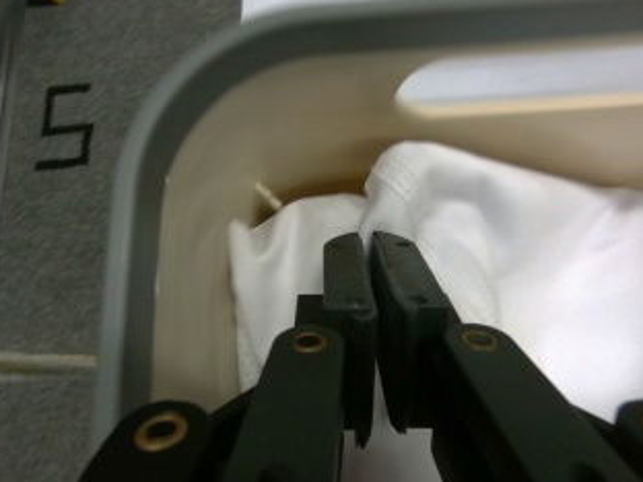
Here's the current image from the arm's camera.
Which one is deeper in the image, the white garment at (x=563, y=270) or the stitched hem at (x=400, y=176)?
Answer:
The white garment, by depth.
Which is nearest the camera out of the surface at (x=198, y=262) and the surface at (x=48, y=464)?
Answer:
The surface at (x=198, y=262).
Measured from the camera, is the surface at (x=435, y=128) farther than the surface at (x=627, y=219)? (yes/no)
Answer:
No
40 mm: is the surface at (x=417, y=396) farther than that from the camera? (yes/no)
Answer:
Yes
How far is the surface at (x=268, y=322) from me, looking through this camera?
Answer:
I'd say 118 mm.
